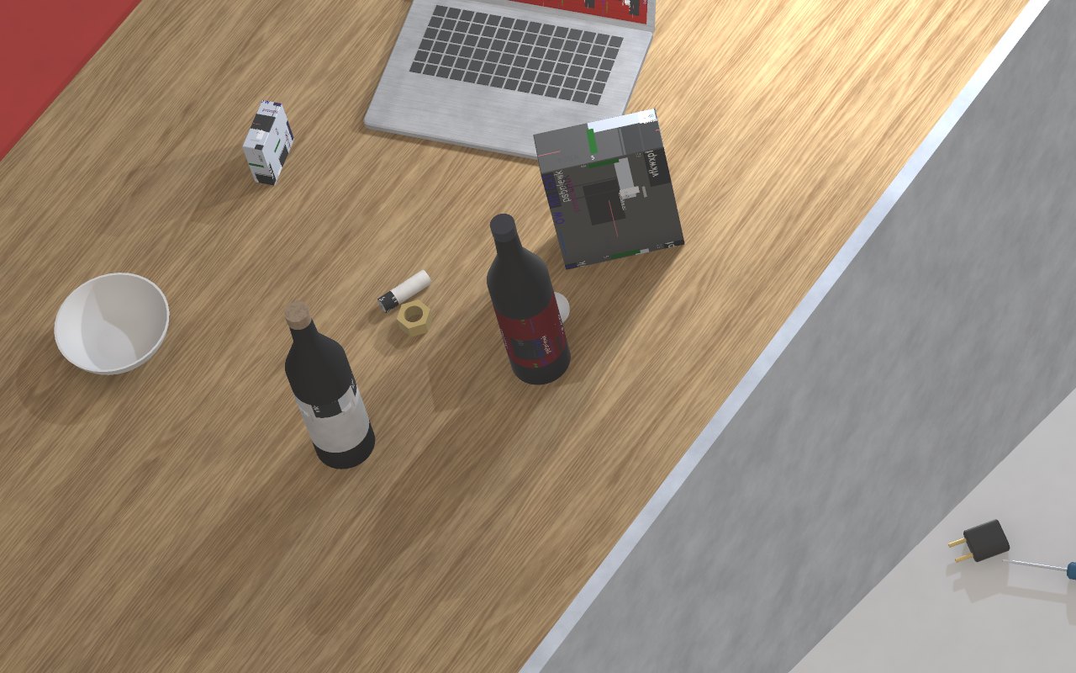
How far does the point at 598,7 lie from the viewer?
5274 mm

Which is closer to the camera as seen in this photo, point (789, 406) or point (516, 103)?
point (789, 406)

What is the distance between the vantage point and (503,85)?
17.231ft

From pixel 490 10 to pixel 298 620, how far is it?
92.3 centimetres

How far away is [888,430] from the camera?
503.2 centimetres

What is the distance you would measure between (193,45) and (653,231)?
737mm

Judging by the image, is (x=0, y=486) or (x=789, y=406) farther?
(x=0, y=486)

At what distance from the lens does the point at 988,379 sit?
525.8 centimetres

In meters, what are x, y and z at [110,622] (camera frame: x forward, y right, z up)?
(4.915, -0.523, -0.349)

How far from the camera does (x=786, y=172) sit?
16.809 feet

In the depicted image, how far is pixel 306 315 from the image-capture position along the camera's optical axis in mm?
4748

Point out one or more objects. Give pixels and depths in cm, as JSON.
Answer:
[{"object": "battery", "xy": [404, 291], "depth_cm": 509.1}]

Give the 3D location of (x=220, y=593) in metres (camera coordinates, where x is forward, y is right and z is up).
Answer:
(4.913, -0.388, -0.314)

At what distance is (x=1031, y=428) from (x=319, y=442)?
3.578ft

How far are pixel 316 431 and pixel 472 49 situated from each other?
646 millimetres

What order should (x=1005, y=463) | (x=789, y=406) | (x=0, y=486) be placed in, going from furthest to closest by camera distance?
(x=0, y=486) → (x=789, y=406) → (x=1005, y=463)

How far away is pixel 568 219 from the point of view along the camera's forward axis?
16.420 ft

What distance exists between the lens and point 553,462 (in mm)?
4942
